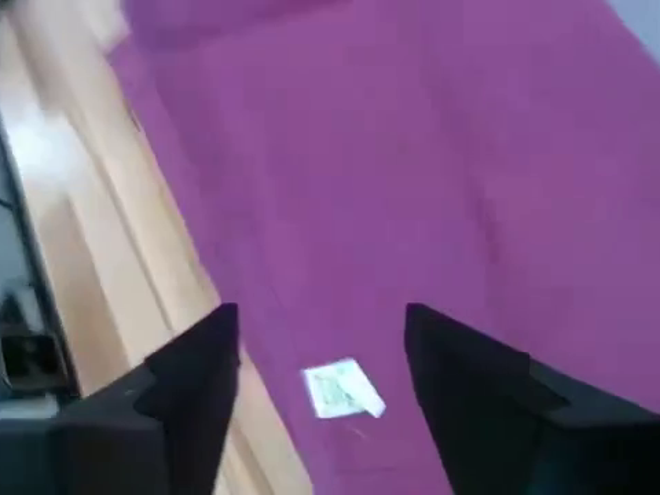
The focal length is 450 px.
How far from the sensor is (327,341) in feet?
0.800

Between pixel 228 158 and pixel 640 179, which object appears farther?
pixel 228 158

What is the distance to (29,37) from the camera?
0.446 metres

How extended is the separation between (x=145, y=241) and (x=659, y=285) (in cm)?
29.4

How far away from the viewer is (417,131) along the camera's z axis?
251 mm

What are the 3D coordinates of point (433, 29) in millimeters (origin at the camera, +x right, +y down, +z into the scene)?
(58, -124, 261)

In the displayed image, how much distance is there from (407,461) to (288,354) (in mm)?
81

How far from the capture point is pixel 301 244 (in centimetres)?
26.3

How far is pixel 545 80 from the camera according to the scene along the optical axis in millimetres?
231

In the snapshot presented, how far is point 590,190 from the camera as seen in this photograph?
213mm

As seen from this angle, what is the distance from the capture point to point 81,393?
1.006 feet

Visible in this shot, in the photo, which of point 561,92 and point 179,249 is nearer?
point 561,92

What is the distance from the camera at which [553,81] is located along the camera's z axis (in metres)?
0.230

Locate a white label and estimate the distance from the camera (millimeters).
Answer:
(340, 389), 235 millimeters

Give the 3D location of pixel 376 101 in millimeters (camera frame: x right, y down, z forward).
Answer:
(26, -85, 265)

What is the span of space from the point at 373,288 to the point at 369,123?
0.096 metres

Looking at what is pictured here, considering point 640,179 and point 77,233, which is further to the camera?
point 77,233

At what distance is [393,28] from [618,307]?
0.191 meters
